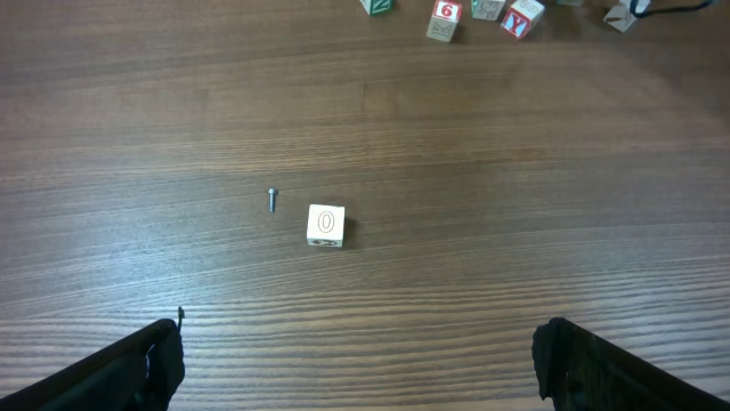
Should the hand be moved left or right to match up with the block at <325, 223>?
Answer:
left
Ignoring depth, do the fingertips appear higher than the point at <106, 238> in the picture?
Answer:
no
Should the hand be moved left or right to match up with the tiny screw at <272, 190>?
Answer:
left
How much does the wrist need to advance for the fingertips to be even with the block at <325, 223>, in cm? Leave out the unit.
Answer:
20.7
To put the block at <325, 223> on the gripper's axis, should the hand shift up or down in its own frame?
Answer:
down
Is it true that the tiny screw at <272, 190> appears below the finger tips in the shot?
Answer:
no
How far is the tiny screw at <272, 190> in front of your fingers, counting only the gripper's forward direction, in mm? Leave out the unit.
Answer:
250
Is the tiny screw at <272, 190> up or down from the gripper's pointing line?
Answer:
down
